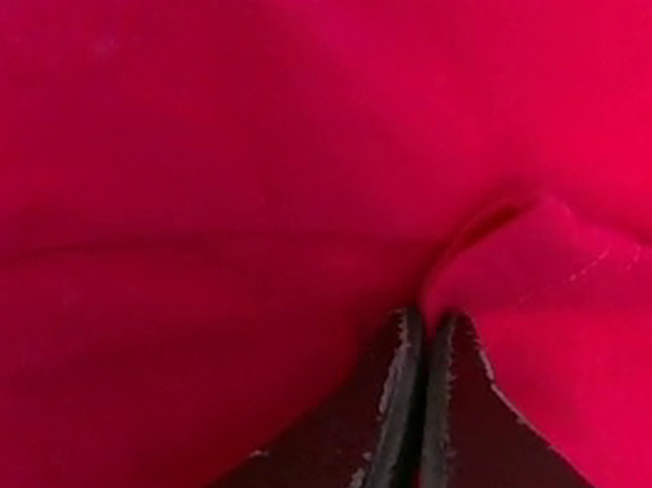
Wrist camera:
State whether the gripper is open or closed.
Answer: Closed or nearly closed
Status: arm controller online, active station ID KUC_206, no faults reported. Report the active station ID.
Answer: KUC_206
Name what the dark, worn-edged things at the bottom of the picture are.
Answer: Gripper jaws
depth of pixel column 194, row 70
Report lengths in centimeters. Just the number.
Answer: 13.5
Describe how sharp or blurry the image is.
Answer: Slightly blurry and soft
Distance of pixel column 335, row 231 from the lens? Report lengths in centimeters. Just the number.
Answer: 14.8
